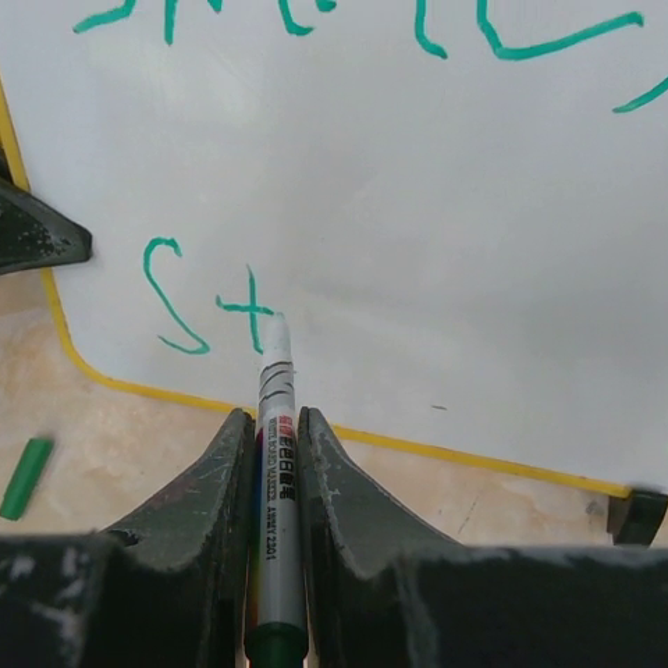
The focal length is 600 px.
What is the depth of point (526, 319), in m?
0.209
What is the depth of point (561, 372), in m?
0.218
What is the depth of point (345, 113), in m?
0.184
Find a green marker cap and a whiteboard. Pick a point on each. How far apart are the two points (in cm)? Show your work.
Green marker cap: pixel (28, 472), depth ~ 30.6 cm
Whiteboard: pixel (564, 258), depth ~ 19.1 cm
Difference in the image plane ~ 24.2 cm
Depth difference = 30.6 - 19.1 = 11.5 cm
Distance = sqrt(difference in the image plane**2 + depth difference**2) = sqrt(24.2**2 + 11.5**2) = 26.8 cm
